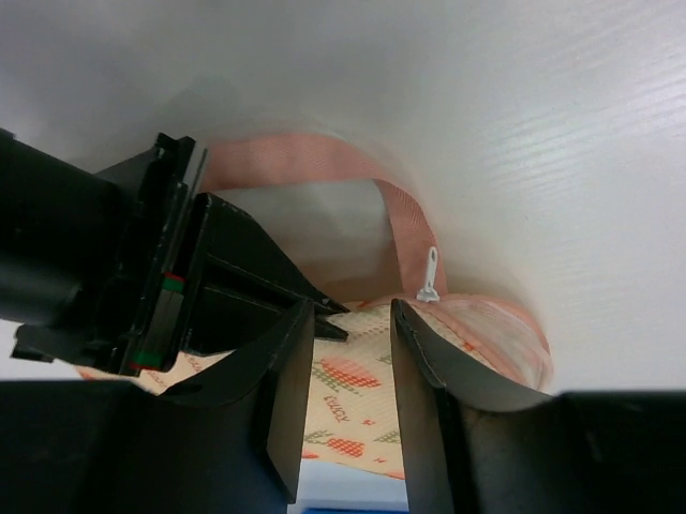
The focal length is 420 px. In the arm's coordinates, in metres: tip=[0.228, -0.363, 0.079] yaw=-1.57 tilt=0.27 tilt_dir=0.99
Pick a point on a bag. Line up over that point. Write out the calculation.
Bag: at (351, 423)
Going straight down, the gripper lands at: (384, 211)
Error right in the image ≈ -0.008 m
Error up in the image ≈ -0.125 m
Image right, in the arm's axes = (cos(yaw), sin(yaw)) = (cos(-1.57), sin(-1.57)) = (0.001, -1.000)
Image up, in the arm's axes = (-sin(yaw), cos(yaw)) = (1.000, 0.001)
Move = error right × image right + error up × image up = -0.008 × (0.001, -1.000) + (-0.125) × (1.000, 0.001) = (-0.125, 0.008) m
Target = tip + move = (0.228, -0.363) + (-0.125, 0.008) = (0.103, -0.355) m
Distance to move = √((-0.125)² + 0.008²) = 0.125 m
Lined up already (within 0.02 m)? 0.125 ≥ 0.02, so no
